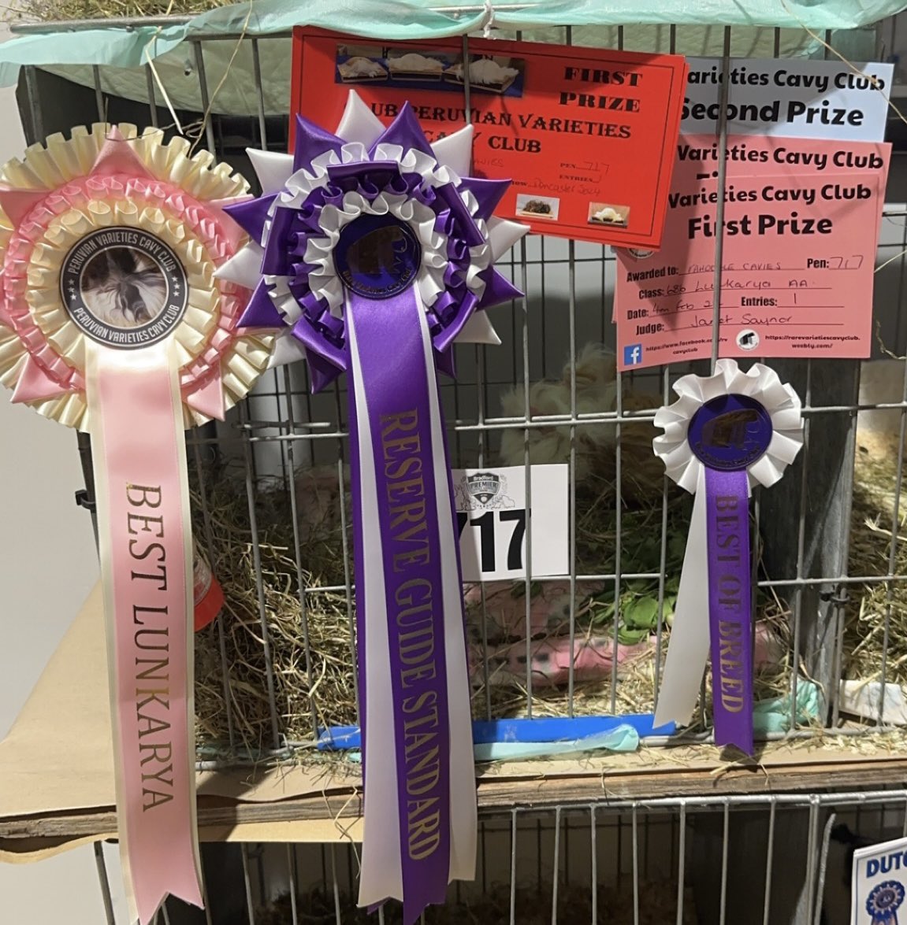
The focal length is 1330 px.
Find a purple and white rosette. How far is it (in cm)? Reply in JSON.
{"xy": [390, 326], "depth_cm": 72.4}
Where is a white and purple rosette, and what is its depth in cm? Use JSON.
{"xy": [716, 556], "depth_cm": 78.1}
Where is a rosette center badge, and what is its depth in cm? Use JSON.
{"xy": [124, 286], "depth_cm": 72.5}
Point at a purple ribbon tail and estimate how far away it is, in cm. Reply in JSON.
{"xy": [403, 590], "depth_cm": 74.9}
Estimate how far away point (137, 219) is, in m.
0.706
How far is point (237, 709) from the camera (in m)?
0.825
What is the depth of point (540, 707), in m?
0.858
